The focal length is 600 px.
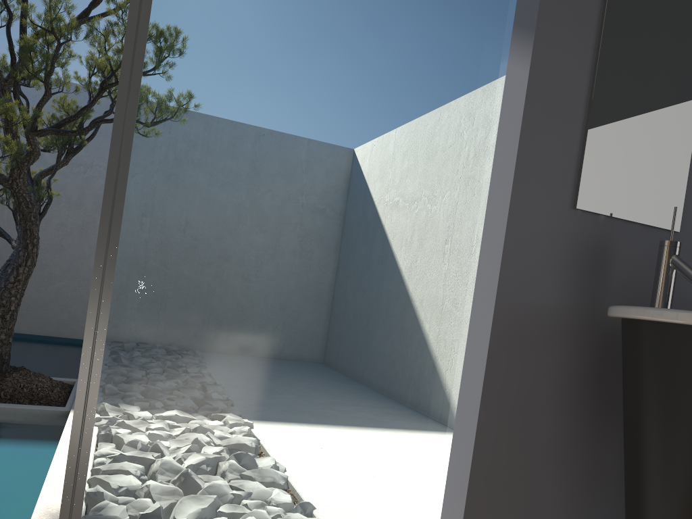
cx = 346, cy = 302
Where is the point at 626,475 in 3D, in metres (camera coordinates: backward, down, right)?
(-1.27, 0.37, 0.60)

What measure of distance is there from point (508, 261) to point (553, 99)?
41 centimetres

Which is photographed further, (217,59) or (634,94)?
(634,94)

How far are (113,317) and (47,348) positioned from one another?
17.7ft

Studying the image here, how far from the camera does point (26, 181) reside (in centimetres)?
405

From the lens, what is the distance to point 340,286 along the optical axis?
4.68 ft

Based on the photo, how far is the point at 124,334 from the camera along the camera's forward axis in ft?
4.15

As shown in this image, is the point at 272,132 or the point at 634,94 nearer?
the point at 272,132

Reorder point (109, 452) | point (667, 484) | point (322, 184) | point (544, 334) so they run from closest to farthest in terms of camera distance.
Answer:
1. point (667, 484)
2. point (109, 452)
3. point (322, 184)
4. point (544, 334)

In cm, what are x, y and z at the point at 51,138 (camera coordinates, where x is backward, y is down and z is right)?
(-401, -110, -197)

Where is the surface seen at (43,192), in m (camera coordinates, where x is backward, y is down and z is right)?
(-4.14, -0.76, -2.10)

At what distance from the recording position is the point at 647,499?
1.17 meters

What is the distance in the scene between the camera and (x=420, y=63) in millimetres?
1460

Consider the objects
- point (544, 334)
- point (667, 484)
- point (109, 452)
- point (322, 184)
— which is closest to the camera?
point (667, 484)

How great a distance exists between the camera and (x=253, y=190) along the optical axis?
4.40ft

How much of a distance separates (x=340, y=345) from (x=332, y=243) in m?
0.24

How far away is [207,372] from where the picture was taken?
1.33 metres

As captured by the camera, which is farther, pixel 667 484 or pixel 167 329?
pixel 167 329

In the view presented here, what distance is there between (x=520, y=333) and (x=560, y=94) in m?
0.59

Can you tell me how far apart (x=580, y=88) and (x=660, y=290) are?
1.77 ft

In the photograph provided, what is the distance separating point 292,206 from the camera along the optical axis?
4.50 ft

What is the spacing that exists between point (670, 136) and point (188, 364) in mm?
1366

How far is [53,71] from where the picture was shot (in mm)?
2954
